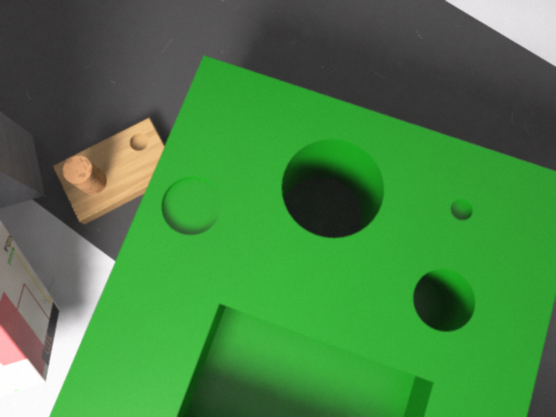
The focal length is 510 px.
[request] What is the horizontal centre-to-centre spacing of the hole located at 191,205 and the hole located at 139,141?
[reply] 0.065 metres
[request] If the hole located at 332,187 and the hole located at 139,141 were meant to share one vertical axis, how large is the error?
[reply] 0.112 metres
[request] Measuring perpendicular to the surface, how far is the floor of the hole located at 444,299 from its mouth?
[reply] 0.046 metres
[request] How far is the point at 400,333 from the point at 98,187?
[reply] 0.175 metres
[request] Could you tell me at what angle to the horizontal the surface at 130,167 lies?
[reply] 0 deg
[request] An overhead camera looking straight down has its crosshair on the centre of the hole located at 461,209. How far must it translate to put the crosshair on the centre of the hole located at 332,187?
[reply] 0.058 metres
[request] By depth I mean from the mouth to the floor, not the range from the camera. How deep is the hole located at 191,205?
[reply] 0.003 metres
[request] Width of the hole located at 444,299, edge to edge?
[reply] 0.027 metres
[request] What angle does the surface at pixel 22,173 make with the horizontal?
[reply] 90 deg
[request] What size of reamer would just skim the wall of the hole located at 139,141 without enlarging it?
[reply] 0.011 metres
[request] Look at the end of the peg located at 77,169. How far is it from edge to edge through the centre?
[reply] 0.015 metres
